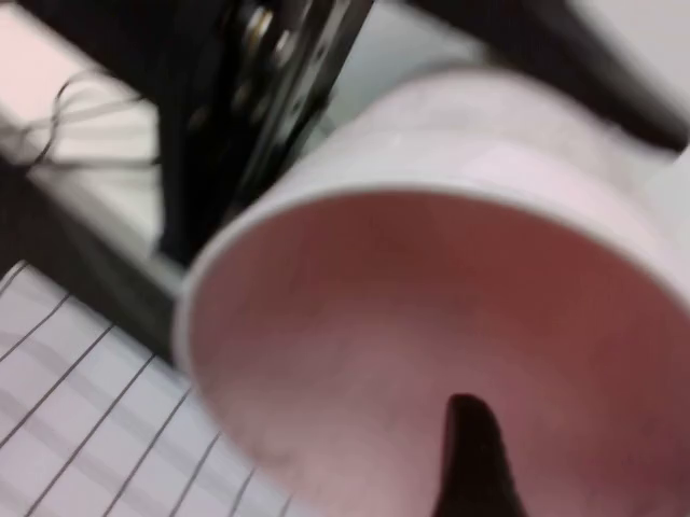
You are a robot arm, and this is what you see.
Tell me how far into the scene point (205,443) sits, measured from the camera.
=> 51.1 cm.
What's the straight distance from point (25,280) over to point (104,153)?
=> 11.1 cm.
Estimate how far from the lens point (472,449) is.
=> 9.2 cm.
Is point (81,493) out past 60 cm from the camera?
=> No.
